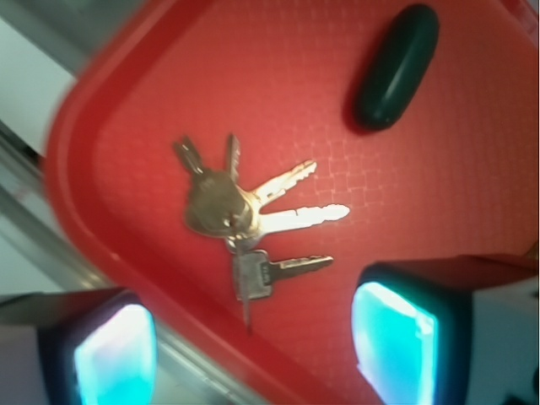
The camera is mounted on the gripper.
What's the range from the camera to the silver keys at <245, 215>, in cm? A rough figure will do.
13 cm
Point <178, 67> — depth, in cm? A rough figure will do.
13 cm
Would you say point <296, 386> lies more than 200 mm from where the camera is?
no
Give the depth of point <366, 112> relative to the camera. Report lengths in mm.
125 mm
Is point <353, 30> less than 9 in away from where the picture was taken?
yes
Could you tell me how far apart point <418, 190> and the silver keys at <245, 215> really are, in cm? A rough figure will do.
9 cm
